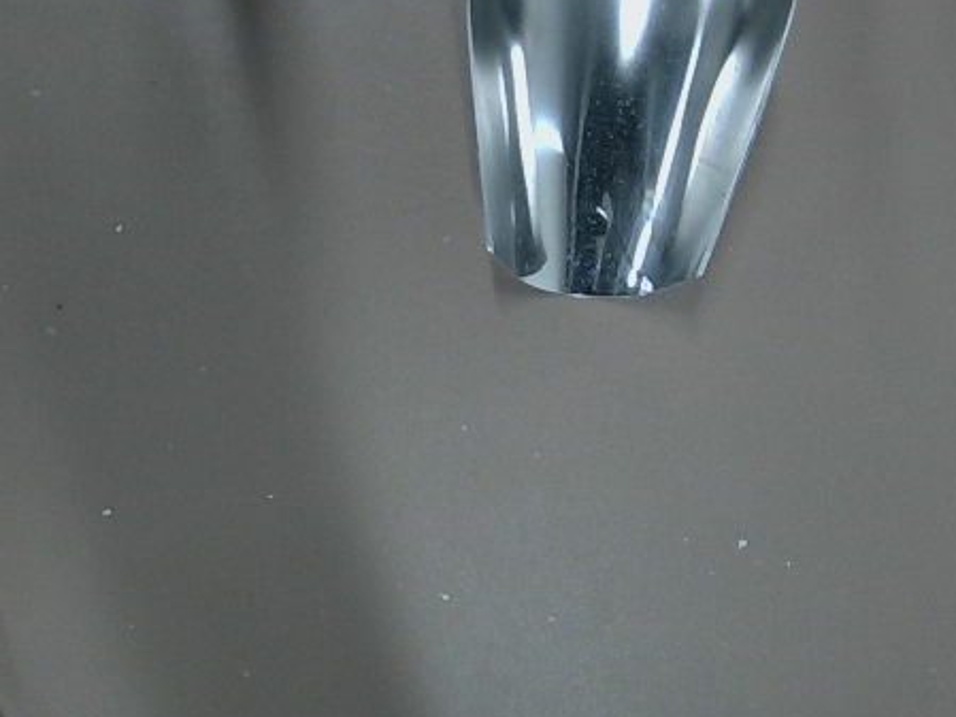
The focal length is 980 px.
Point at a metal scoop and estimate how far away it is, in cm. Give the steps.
Pixel: (633, 71)
Opposite edges: (469, 36), (786, 36)
Size in the image = 786 - 469 = 317 px
Real size ~ 9.5 cm
Distance = focal length * real size / size in the image = 980 * 9.5 / 317 = 29.4 cm
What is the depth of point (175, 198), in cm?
33.0
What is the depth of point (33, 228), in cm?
33.0
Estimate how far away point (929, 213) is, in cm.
33.2
